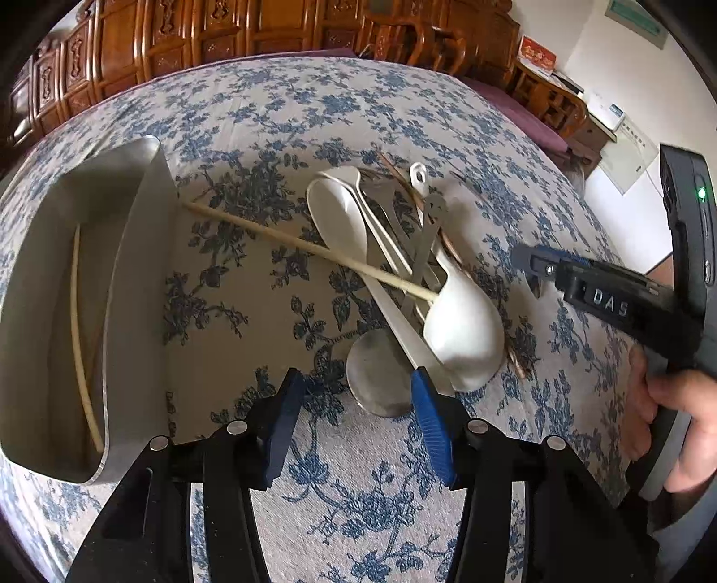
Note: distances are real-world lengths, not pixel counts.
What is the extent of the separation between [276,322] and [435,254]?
4.29 inches

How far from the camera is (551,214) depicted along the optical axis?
0.25 m

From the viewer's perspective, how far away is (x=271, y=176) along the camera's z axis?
19.2cm

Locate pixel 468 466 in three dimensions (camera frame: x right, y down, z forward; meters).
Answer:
(0.030, 0.043, 0.061)

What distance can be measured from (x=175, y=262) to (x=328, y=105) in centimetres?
25.6

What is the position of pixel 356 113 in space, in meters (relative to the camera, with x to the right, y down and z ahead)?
(-0.002, -0.221, 0.264)

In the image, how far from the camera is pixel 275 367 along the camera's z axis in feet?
0.43

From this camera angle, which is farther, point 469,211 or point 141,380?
point 469,211

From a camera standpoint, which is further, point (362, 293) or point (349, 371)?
point (362, 293)

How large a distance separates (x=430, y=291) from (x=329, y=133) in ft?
0.64

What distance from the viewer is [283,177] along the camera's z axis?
0.19 m

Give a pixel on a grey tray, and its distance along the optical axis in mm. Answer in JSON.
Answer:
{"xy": [134, 287], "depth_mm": 97}

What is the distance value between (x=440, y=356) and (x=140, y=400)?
0.480 ft

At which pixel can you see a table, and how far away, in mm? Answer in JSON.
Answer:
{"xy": [403, 116], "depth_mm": 281}

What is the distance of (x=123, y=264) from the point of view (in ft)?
0.29

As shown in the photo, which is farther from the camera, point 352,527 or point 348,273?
point 348,273

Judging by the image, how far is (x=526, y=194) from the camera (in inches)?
10.01

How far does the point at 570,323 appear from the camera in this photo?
0.598ft

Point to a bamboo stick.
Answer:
(75,333)

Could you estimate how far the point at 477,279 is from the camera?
0.18 m
